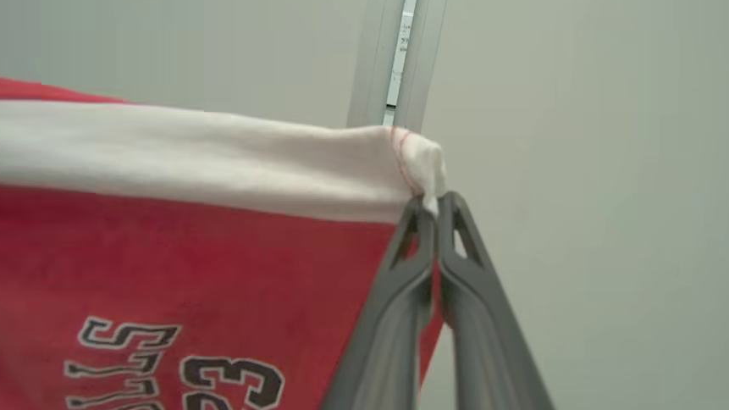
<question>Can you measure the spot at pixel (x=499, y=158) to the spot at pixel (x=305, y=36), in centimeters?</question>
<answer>25.0cm</answer>
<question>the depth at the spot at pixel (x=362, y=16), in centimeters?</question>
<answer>44.2cm</answer>
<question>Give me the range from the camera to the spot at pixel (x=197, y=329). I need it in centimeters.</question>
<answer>14.4cm</answer>
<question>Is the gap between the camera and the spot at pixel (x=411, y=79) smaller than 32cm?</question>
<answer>no</answer>
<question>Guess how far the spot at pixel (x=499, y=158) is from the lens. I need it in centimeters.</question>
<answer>44.3cm</answer>
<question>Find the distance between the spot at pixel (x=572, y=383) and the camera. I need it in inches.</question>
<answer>18.0in</answer>
